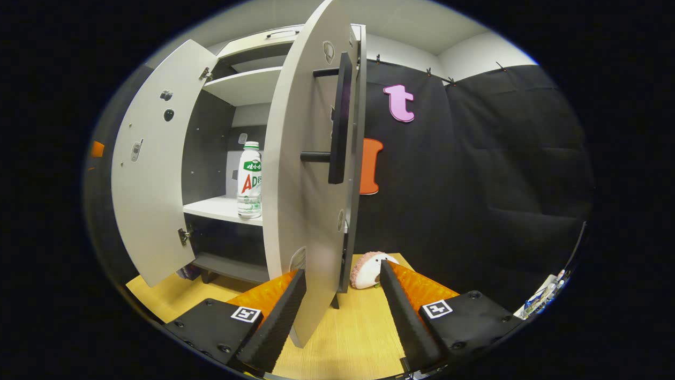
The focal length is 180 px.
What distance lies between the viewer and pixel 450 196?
2.924 feet

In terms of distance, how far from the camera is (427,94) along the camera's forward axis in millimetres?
874

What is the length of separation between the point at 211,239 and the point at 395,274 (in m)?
0.647

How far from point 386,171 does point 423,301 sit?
846 millimetres

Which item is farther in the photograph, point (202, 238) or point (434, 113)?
point (434, 113)

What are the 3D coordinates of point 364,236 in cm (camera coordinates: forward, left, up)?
(87.9, -14.4, -28.4)

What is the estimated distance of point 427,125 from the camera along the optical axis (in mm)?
875

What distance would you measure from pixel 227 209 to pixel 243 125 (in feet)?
1.475

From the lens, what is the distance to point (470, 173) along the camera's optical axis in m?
0.783

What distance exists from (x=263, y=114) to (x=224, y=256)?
64.2 cm

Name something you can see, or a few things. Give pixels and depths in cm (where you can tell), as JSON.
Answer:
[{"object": "bottle", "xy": [249, 180], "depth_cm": 36.3}, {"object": "plush toy", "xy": [366, 269], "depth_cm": 55.5}, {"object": "matt black bar handle", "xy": [338, 121]}, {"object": "bench", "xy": [347, 345]}, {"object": "cabinet", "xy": [155, 174]}]

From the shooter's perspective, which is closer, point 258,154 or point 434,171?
point 258,154

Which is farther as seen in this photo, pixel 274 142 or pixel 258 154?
pixel 258 154

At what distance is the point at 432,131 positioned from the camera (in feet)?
2.877

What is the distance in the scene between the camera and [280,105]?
111mm

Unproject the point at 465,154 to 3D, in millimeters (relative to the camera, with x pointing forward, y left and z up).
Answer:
(814, -788, 258)

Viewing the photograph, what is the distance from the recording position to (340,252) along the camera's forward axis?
0.361 meters

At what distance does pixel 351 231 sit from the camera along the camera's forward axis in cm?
36.9
